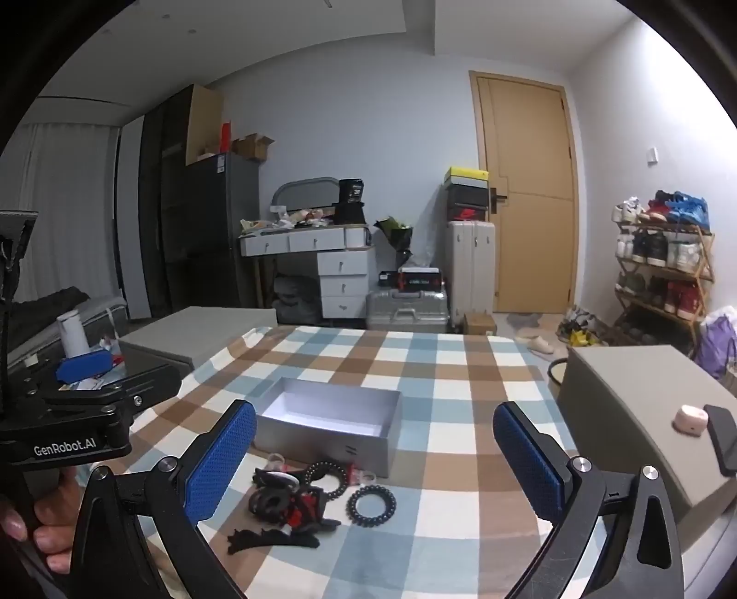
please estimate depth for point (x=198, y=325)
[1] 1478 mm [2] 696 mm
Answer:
[2] 696 mm
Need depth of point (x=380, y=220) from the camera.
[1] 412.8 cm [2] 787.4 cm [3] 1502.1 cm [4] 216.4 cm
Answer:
[4] 216.4 cm
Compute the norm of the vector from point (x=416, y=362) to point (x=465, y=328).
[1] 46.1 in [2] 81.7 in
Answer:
[1] 46.1 in
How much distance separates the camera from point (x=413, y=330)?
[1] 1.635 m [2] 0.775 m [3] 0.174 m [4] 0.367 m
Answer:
[1] 1.635 m
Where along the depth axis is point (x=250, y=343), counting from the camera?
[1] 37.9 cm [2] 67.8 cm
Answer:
[2] 67.8 cm
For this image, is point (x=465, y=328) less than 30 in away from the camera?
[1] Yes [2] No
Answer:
[2] No
